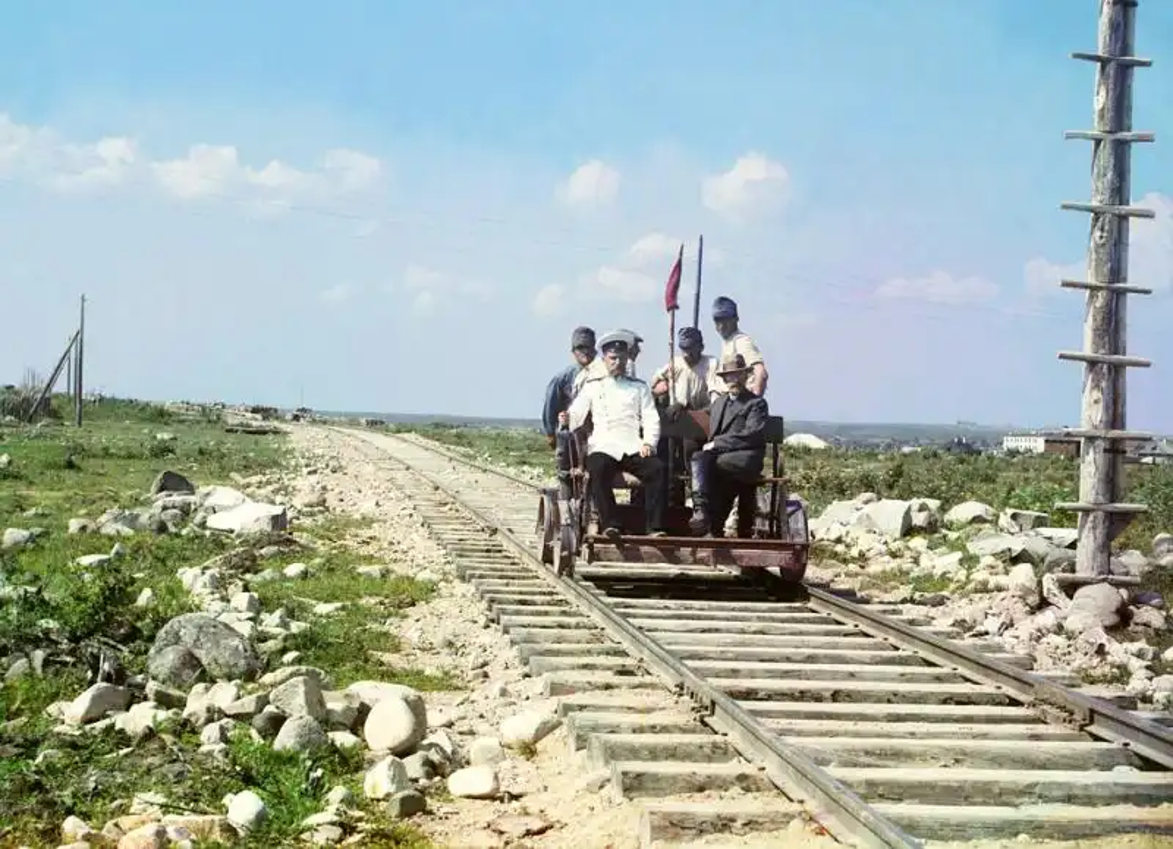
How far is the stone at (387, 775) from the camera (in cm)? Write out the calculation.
Opposite edges: (363, 790), (406, 768)
Real size ≈ 19.7 cm
Size in the image = √((406 - 363)² + (790 - 768)²) = 48 px
Focal length ≈ 1350 px
Distance = focal length · real size / size in the image = 1350 · 19.7 / 48 = 554.1 cm
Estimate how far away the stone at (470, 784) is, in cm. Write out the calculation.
Opposite edges: (446, 782), (499, 782)
Real size ≈ 22.3 cm
Size in the image = 499 - 446 = 53 px
Distance = focal length · real size / size in the image = 1350 · 22.3 / 53 = 568.0 cm
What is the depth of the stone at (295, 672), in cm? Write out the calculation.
Opposite edges: (258, 680), (327, 679)
Real size ≈ 36.5 cm
Size in the image = √((327 - 258)² + (680 - 679)²) = 69 px
Distance = focal length · real size / size in the image = 1350 · 36.5 / 69 = 714.1 cm
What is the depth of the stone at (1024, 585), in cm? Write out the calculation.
Opposite edges: (1027, 563), (1027, 605)
Real size ≈ 35.2 cm
Size in the image = 605 - 563 = 42 px
Distance = focal length · real size / size in the image = 1350 · 35.2 / 42 = 1131.4 cm
